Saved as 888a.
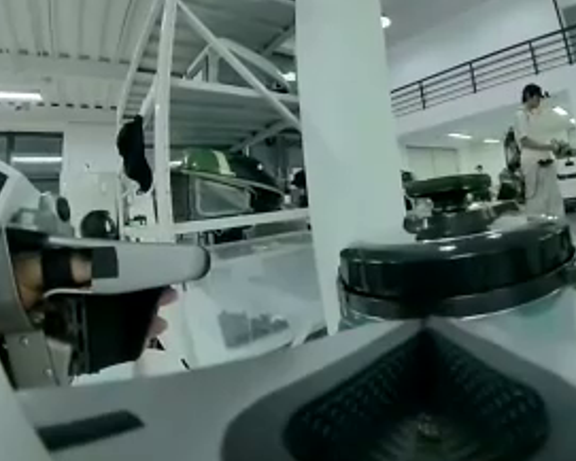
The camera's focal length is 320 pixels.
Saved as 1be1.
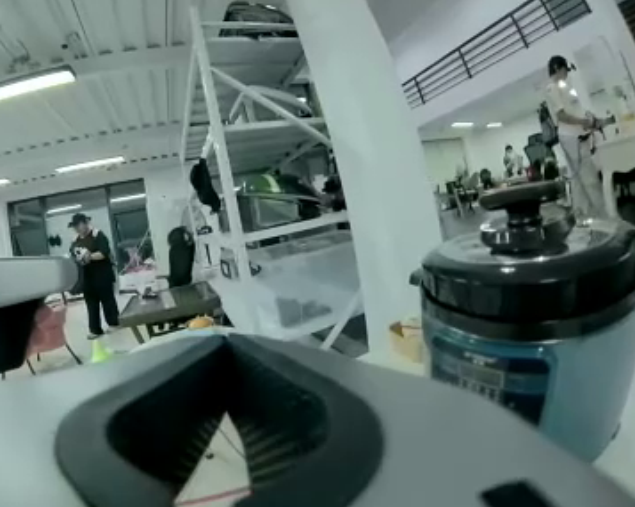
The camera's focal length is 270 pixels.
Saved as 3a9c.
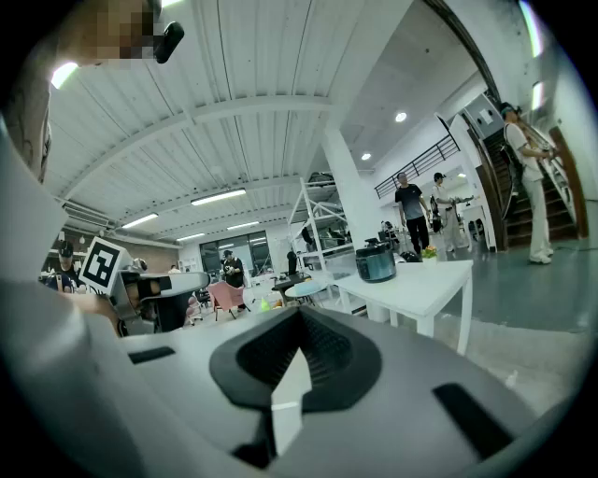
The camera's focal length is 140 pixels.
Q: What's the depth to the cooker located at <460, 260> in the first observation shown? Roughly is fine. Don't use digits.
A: twenty-one centimetres
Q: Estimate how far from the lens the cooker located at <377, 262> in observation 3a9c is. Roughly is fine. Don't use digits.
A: eighty centimetres
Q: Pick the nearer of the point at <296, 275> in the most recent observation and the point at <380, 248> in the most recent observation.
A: the point at <380, 248> in the most recent observation
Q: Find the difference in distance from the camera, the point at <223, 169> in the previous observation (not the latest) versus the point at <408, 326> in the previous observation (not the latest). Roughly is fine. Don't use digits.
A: twenty-nine centimetres
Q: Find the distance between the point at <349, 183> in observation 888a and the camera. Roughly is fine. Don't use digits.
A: ninety-five centimetres
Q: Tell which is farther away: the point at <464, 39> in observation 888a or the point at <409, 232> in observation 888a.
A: the point at <464, 39> in observation 888a
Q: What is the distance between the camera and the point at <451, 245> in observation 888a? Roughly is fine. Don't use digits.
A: twenty-two centimetres
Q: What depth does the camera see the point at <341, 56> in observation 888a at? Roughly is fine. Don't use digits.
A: ninety-three centimetres
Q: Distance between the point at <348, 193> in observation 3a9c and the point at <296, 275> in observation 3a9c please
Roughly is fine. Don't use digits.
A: one hundred eighty-four centimetres
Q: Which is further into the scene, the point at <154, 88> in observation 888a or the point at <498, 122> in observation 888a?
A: the point at <498, 122> in observation 888a
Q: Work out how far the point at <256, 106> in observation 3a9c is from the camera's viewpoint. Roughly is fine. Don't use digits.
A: one hundred twenty centimetres
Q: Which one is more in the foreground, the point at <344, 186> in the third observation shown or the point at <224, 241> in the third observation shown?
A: the point at <344, 186> in the third observation shown
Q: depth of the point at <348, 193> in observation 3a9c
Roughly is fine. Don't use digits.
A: one hundred sixty centimetres
